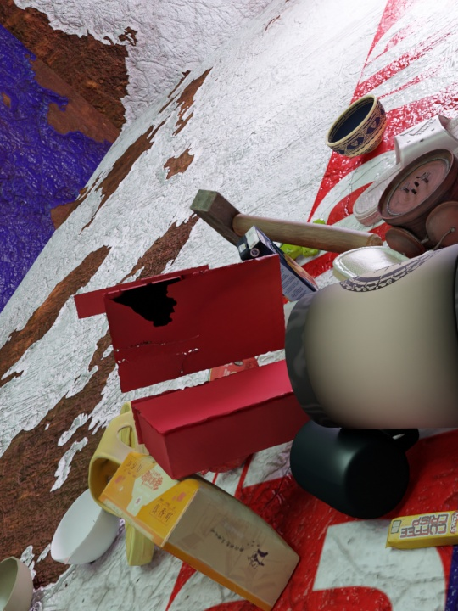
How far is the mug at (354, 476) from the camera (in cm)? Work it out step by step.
Opposite edges: (290, 469), (409, 470)
Physical span ≈ 11.6 cm
Apparent span = √((409 - 290)² + (470 - 469)²) = 119 px
Focal length ≈ 780 px
Depth = focal length · physical span / apparent span = 780 · 11.6 / 119 = 76.0 cm
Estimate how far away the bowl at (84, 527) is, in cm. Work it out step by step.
Opposite edges: (104, 510), (55, 560)
Physical span ≈ 10.0 cm
Apparent span = √((104 - 55)² + (560 - 510)²) = 70 px
Depth = focal length · physical span / apparent span = 780 · 10.0 / 70 = 111.4 cm
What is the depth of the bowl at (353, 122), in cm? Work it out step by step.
Opposite edges: (334, 152), (382, 104)
Physical span ≈ 11.4 cm
Apparent span = √((382 - 334)² + (152 - 104)²) = 68 px
Depth = focal length · physical span / apparent span = 780 · 11.4 / 68 = 130.8 cm
